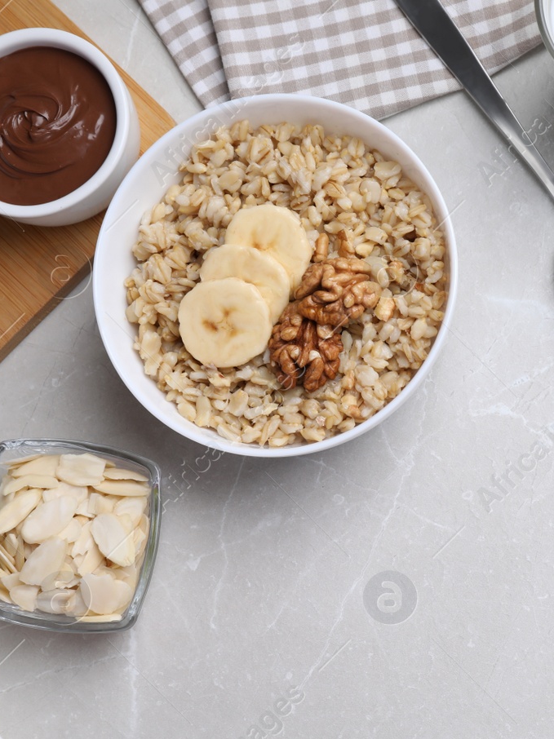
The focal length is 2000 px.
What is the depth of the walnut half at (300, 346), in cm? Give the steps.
Opposite edges: (302, 303), (302, 385)
Real size ≈ 3.4 cm
Size in pixels = 385 − 303 = 82 px
Distance = focal length × real size / size in pixels = 2000 × 3.4 / 82 = 82.9 cm
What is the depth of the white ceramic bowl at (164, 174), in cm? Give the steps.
Opposite edges: (94, 276), (457, 276)
Real size ≈ 15.2 cm
Size in pixels = 457 − 94 = 363 px
Distance = focal length × real size / size in pixels = 2000 × 15.2 / 363 = 83.7 cm
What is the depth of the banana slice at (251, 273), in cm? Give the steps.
Opposite edges: (207, 252), (288, 302)
Real size ≈ 4.0 cm
Size in pixels = √((288 − 207)² + (302 − 252)²) = 95 px
Distance = focal length × real size / size in pixels = 2000 × 4.0 / 95 = 84.2 cm
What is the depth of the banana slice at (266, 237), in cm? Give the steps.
Opposite edges: (235, 214), (309, 263)
Real size ≈ 3.7 cm
Size in pixels = √((309 − 235)² + (263 − 214)²) = 89 px
Distance = focal length × real size / size in pixels = 2000 × 3.7 / 89 = 83.1 cm
